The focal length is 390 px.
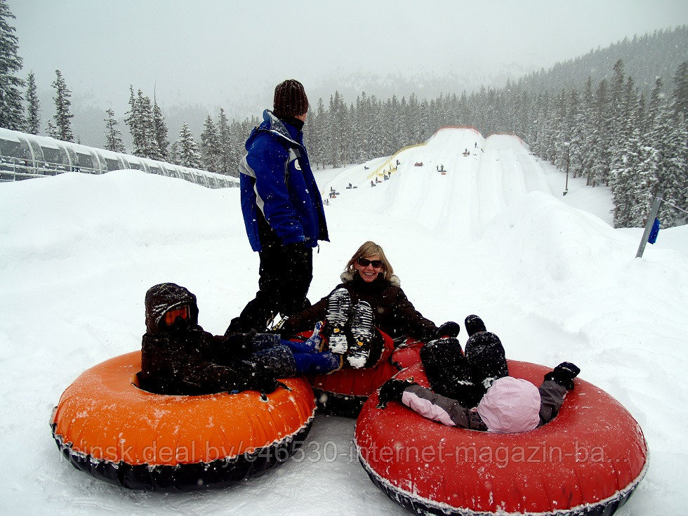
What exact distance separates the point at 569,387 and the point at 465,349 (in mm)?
665

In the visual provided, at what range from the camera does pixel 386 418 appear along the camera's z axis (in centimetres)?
222

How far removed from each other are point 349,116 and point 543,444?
233 ft

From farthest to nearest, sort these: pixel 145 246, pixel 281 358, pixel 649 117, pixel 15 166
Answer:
pixel 649 117
pixel 15 166
pixel 145 246
pixel 281 358

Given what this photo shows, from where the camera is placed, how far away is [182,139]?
3709 centimetres

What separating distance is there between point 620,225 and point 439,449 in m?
37.5

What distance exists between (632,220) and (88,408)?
36.7 metres

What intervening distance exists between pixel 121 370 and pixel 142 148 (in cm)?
3933

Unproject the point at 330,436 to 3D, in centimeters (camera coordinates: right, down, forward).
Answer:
(-10, 124, 274)

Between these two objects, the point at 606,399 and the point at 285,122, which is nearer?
the point at 606,399

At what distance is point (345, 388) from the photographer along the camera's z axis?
9.26 ft

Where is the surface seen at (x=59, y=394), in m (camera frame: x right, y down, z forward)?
(-2.12, 1.02, 2.94)

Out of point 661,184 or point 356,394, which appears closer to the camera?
point 356,394

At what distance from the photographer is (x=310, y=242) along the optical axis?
10.5 ft

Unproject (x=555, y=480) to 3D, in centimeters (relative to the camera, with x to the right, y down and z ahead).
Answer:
(93, 98, 173)

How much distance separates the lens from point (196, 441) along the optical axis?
196cm

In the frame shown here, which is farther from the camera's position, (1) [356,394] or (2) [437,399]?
(1) [356,394]

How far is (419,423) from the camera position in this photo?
6.97 ft

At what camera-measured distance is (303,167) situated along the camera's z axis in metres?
3.16

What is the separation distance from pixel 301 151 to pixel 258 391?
5.97 ft

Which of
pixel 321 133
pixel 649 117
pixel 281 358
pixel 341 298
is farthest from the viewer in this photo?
pixel 321 133

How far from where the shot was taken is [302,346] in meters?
2.84

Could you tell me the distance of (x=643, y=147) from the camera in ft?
101
